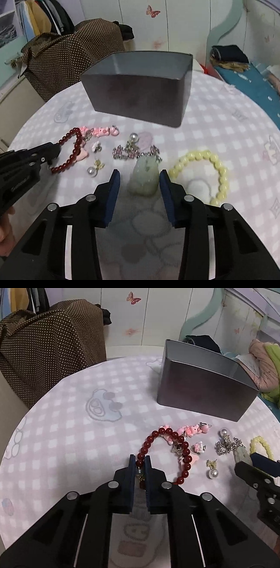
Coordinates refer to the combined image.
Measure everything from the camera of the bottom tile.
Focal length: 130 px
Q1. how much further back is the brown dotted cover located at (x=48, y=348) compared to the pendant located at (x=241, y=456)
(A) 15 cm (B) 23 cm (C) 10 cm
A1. (B)

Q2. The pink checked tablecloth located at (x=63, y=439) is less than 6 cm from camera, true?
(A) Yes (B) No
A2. (B)

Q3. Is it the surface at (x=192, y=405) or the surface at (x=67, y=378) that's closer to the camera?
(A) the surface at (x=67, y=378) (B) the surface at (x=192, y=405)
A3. (B)

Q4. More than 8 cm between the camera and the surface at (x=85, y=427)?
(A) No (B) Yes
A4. (B)

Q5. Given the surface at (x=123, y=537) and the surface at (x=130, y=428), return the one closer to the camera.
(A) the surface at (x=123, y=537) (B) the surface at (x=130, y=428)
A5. (A)

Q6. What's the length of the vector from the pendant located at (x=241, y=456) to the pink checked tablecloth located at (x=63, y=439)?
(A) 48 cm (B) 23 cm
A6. (B)

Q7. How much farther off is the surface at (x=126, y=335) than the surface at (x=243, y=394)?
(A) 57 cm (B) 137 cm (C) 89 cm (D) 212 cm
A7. (C)

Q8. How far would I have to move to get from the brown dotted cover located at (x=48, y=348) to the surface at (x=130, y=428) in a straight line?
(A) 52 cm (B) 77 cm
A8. (A)

